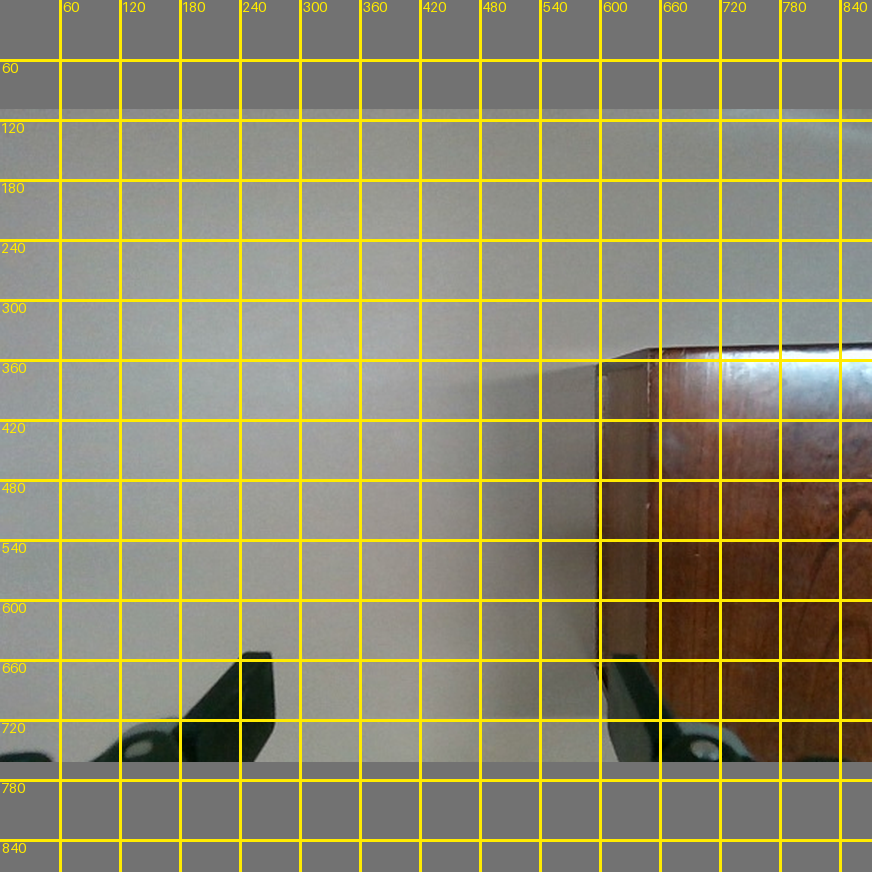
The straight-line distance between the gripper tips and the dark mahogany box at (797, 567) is 356 millimetres.
